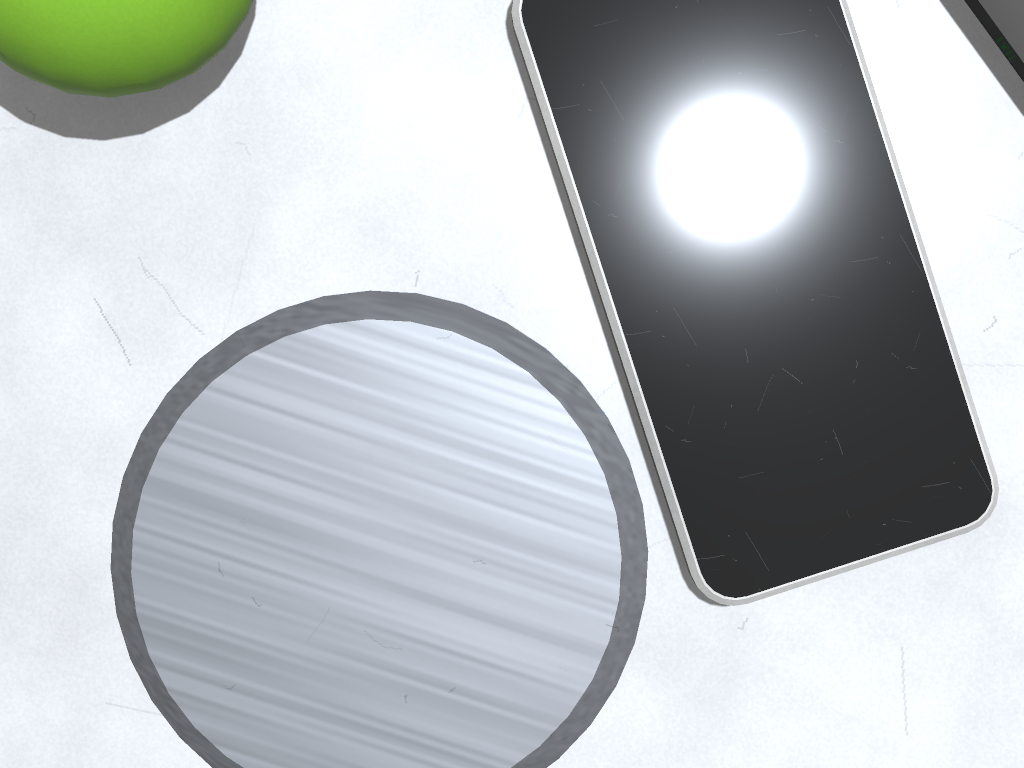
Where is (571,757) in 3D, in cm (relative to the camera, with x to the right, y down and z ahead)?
(1.3, 8.2, 28.6)

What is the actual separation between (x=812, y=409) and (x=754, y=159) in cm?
5.4

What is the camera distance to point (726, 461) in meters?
0.28

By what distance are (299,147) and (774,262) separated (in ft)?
0.34

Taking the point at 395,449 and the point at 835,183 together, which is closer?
the point at 395,449

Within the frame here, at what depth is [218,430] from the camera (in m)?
0.17

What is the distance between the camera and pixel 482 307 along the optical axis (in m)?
0.28

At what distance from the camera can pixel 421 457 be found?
174 mm

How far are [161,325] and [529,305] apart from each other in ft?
0.26

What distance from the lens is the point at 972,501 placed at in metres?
0.28

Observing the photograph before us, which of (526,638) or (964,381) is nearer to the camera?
(526,638)

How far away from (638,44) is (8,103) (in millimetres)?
137

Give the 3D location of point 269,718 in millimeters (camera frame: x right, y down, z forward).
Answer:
(-33, 45, 175)

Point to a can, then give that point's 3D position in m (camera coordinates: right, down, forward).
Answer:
[379,543], at (-0.018, 0.021, 0.175)

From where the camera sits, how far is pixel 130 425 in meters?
0.28

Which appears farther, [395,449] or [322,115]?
[322,115]

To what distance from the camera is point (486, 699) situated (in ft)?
0.57

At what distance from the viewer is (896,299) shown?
27.5 cm
